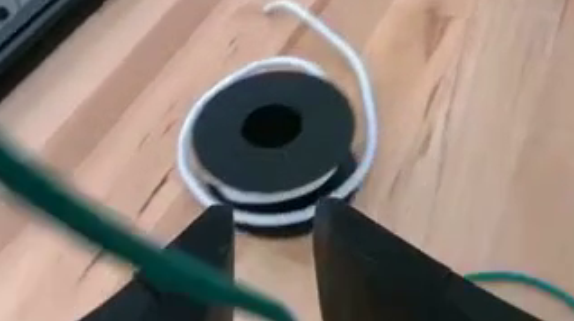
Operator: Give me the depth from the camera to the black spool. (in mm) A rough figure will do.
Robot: 251 mm
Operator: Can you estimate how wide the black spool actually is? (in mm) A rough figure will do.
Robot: 63 mm
